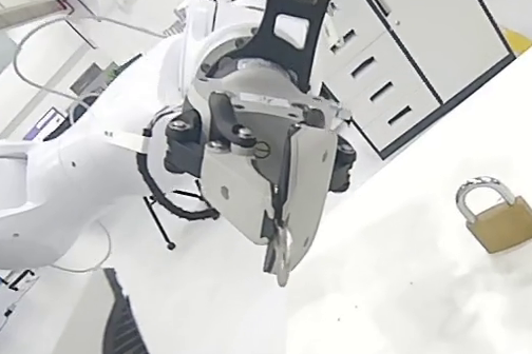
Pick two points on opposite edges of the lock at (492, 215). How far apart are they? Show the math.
Actual size ≈ 4.2 cm
Edge pixels: (470, 233), (519, 196)
Size in the image = √((519 − 470)² + (233 − 196)²) = 61 px
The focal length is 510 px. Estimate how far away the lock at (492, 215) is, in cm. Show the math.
Distance = focal length × actual size ÷ size in the image = 510 × 4.2 ÷ 61 = 35.1 cm
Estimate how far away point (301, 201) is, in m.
0.202
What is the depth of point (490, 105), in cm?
53.0
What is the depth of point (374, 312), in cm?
43.5
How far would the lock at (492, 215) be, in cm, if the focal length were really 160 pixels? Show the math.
Distance = focal length × actual size ÷ size in the image = 160 × 4.2 ÷ 61 = 11.0 cm
